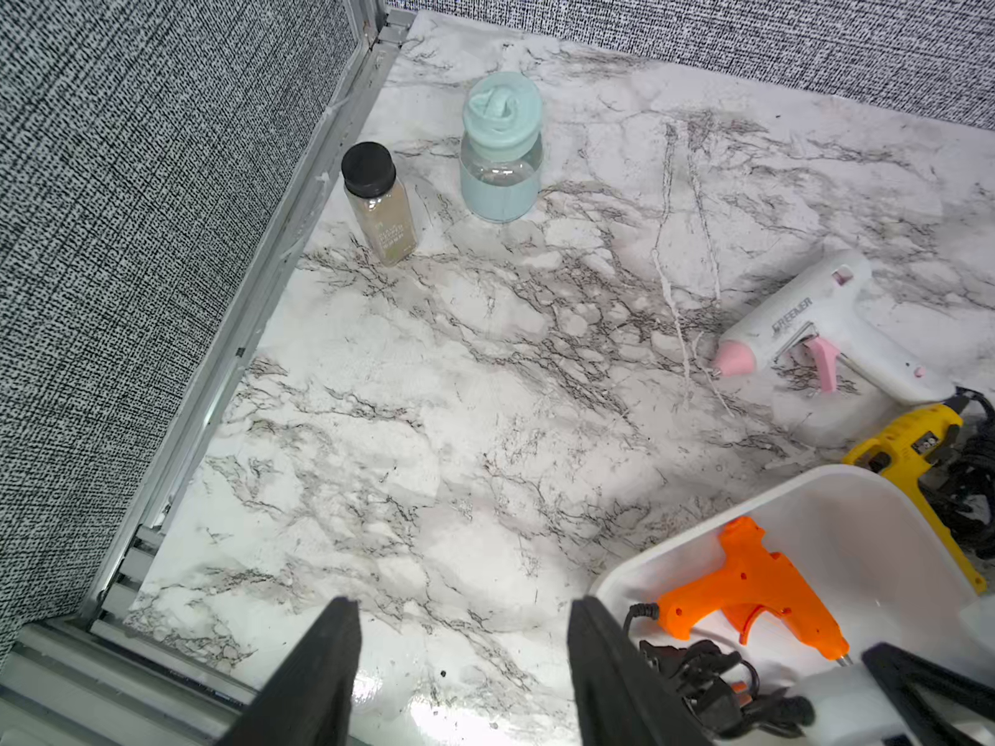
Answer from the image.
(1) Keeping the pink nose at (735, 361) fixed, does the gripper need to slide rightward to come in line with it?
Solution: Yes
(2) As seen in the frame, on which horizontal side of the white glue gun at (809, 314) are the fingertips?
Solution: Left
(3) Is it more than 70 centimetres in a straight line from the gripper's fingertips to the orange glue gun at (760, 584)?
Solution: No
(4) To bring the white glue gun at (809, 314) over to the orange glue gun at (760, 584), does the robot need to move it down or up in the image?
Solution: Down
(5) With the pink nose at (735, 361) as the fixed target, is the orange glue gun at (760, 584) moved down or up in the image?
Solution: Up
